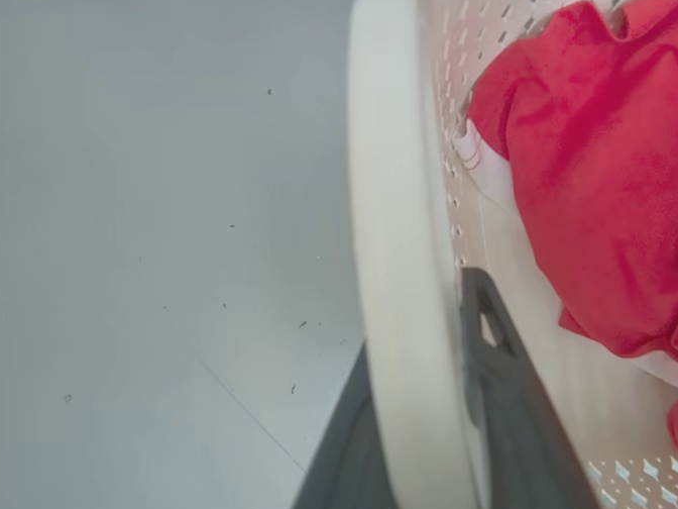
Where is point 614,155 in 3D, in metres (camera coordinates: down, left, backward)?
(-0.039, -0.109, -0.176)

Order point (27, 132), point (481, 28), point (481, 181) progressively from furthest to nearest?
point (27, 132) → point (481, 181) → point (481, 28)

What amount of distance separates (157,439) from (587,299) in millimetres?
196

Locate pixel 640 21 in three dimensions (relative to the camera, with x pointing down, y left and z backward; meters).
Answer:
(-0.091, -0.115, -0.164)

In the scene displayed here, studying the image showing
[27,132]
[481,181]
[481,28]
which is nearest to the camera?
[481,28]

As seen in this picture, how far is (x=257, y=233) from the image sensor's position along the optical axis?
22.6 cm

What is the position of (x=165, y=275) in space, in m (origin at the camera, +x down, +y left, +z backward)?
(0.008, 0.073, -0.235)

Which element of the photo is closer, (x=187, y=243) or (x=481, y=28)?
(x=481, y=28)

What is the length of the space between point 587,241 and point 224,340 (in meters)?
0.161

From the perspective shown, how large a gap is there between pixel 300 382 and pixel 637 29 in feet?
0.670

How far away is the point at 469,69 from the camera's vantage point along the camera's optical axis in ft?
0.555

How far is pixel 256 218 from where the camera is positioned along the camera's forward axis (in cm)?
22.6

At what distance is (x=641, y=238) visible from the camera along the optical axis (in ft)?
0.583

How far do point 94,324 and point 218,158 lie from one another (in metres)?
0.090

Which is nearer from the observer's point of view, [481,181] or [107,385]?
[481,181]

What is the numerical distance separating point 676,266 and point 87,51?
0.877 ft

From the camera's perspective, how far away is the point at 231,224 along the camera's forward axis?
0.747 ft

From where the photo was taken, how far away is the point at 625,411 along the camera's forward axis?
19.5cm

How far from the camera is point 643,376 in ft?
0.631

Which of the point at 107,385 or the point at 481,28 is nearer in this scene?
the point at 481,28

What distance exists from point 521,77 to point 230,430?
0.196 m

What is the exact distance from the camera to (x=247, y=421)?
9.26 inches

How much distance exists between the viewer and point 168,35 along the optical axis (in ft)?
0.737
